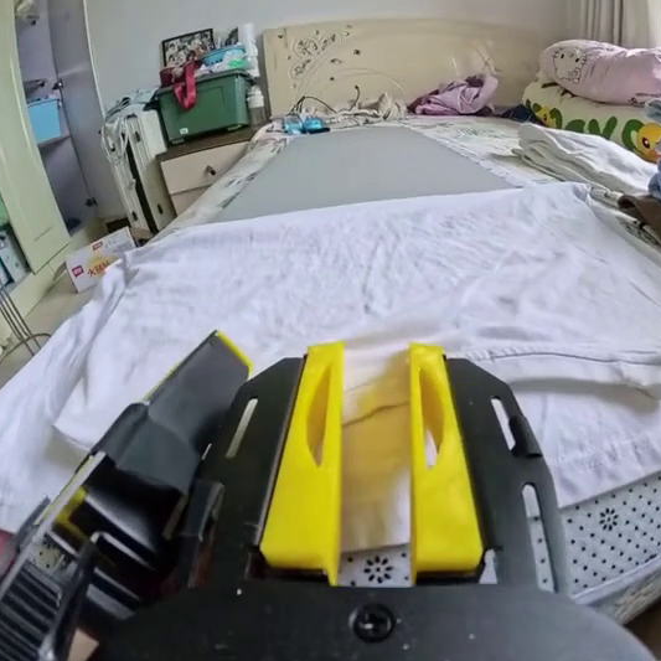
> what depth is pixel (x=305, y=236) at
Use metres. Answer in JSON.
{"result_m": 0.400}
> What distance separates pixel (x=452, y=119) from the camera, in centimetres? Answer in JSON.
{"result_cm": 166.2}
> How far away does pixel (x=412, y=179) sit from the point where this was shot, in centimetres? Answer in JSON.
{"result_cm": 60.9}
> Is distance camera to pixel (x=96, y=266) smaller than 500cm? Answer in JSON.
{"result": true}
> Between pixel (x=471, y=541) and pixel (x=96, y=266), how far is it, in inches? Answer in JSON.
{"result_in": 93.9}
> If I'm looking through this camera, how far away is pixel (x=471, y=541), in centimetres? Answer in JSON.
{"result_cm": 5.5}
